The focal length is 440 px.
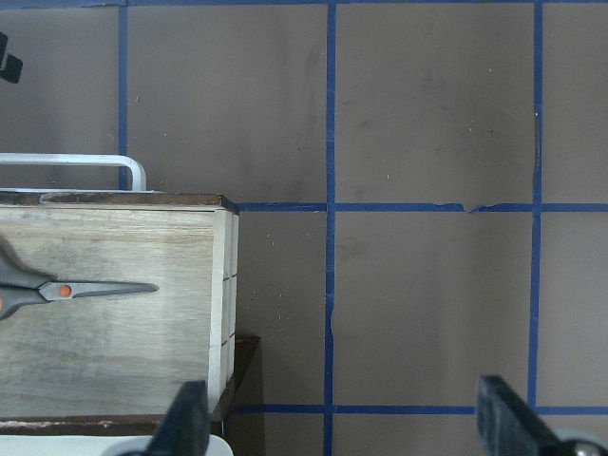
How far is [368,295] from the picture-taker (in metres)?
0.52

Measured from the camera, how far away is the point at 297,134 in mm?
512

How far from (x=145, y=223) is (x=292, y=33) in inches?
11.08

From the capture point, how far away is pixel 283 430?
1.718ft

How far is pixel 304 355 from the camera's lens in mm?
520

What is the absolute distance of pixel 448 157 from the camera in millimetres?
509

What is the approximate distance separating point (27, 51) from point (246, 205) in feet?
1.03

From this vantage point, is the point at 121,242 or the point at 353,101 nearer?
the point at 121,242

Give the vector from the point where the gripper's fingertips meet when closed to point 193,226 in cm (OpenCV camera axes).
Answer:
(-10.7, -6.0, 21.5)

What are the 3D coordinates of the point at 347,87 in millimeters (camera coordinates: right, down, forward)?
(48, -163, 508)

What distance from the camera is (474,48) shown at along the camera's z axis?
0.50 m

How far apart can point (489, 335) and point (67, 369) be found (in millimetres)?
446

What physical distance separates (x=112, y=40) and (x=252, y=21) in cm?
16.4

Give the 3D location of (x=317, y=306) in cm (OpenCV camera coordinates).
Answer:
(1.5, 9.0, 51.8)

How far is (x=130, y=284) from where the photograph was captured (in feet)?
1.30

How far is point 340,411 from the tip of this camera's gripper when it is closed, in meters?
0.40

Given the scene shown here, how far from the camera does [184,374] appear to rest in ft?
1.29

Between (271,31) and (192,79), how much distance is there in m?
0.11

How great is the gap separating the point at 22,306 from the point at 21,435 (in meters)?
0.13

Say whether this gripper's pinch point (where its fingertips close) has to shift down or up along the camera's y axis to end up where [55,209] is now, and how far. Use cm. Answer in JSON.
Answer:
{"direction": "up", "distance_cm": 7.4}

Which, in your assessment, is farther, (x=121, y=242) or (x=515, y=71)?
(x=515, y=71)

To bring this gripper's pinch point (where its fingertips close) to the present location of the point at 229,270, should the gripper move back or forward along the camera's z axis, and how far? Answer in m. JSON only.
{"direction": "forward", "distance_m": 0.214}

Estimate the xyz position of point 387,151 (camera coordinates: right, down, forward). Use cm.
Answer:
(9.5, -9.0, 51.0)

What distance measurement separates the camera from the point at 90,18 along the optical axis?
0.51 m
